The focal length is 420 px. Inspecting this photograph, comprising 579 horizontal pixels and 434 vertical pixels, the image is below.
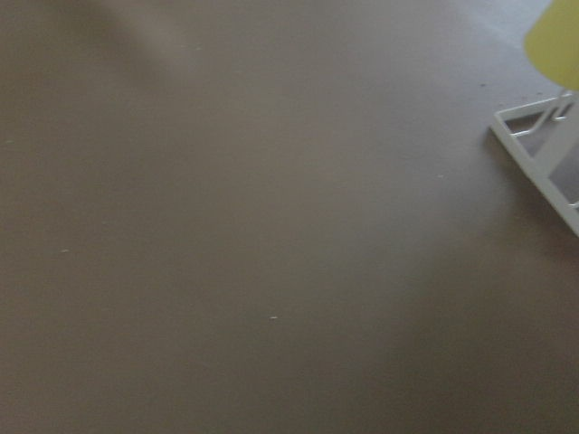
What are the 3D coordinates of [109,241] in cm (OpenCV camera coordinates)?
(-13.8, 1.7, 32.4)

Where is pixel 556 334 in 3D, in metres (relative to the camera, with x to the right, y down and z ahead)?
(0.190, 0.082, 0.298)

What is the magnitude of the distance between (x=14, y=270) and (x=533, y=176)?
1.382ft

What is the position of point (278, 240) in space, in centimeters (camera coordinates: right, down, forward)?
(-0.9, 1.6, 32.9)

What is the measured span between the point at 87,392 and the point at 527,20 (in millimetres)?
573

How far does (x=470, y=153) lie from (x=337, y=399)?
245 mm

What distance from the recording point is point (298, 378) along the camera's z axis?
0.278 metres

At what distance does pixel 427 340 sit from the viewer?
0.293 m

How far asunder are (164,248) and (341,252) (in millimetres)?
136

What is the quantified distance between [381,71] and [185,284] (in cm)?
29.0

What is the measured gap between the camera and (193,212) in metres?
0.339

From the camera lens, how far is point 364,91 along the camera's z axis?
417 mm

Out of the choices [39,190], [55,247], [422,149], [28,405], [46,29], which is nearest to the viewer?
[28,405]

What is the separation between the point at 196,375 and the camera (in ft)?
0.913

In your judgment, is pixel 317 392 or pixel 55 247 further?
pixel 55 247

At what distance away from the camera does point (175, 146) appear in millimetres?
373

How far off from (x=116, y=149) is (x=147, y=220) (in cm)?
8.0

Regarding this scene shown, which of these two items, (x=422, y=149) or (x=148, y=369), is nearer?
(x=148, y=369)

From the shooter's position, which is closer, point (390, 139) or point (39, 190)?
point (39, 190)

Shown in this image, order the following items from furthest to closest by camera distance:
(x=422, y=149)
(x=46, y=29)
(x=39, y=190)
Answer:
1. (x=46, y=29)
2. (x=422, y=149)
3. (x=39, y=190)

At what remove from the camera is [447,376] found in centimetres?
28.1

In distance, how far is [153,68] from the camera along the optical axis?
1.381ft

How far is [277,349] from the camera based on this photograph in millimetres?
287
